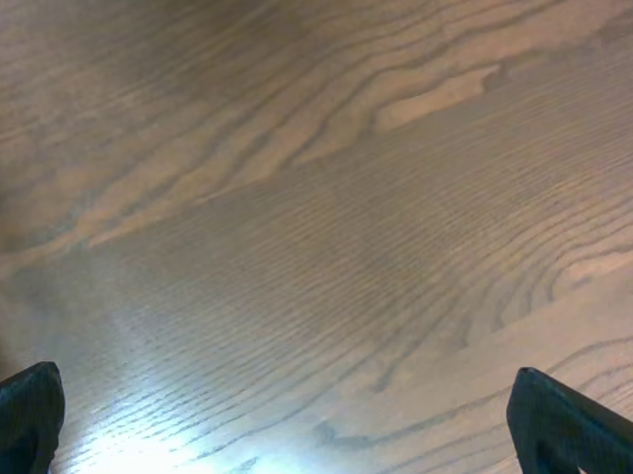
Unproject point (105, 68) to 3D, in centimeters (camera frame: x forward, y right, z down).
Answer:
(29.6, -14.4, -11.4)

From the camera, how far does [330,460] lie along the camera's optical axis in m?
0.332

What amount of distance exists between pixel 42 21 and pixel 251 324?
0.249 meters

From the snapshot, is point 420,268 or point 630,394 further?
point 630,394

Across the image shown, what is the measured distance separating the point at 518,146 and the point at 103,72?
32.2 centimetres

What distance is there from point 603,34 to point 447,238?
0.232 meters

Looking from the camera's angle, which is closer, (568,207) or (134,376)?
(134,376)

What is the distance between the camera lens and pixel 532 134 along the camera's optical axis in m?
0.383

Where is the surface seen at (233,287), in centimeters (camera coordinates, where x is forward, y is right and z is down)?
(31.6, -5.9, 3.5)

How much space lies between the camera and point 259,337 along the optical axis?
1.050 ft

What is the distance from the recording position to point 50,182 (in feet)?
0.938

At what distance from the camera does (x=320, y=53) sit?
13.26 inches

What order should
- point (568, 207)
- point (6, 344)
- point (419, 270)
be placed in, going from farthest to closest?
point (568, 207)
point (419, 270)
point (6, 344)

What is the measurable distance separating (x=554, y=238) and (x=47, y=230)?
38.7 centimetres

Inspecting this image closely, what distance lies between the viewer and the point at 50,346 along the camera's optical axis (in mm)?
283

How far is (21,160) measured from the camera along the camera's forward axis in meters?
0.281

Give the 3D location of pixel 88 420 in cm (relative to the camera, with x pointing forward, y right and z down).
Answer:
(28.8, -15.2, 12.2)

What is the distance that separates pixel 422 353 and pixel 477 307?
59 millimetres

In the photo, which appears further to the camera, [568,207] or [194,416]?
[568,207]

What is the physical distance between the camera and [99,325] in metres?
0.292

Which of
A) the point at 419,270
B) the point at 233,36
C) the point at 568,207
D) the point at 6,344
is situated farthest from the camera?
the point at 568,207

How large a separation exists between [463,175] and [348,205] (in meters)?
0.099

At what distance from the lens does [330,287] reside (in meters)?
0.335
